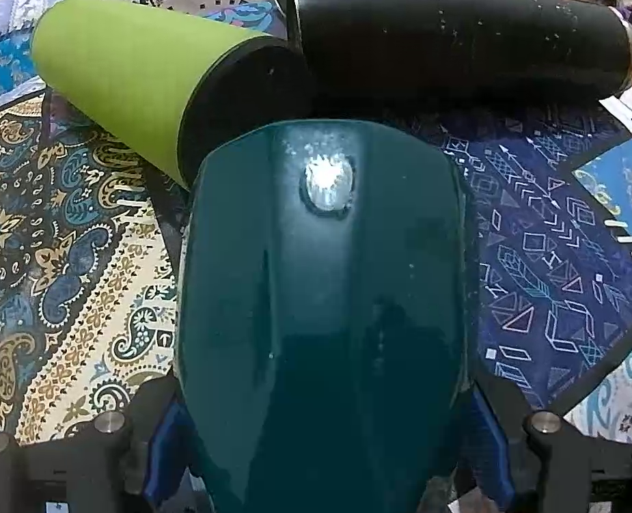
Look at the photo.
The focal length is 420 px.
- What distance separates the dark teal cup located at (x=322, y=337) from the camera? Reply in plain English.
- The dark teal cup located at (x=322, y=337) lies at roughly 68 mm from the camera.
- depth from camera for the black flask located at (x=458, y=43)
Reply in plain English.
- The black flask located at (x=458, y=43) appears at a camera distance of 156 mm.
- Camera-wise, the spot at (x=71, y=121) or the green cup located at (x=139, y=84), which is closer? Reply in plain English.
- For the spot at (x=71, y=121) versus the green cup located at (x=139, y=84), closer to the camera is the green cup located at (x=139, y=84).
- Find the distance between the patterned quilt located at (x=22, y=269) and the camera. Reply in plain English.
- Looking through the camera, the patterned quilt located at (x=22, y=269) is about 149 mm away.
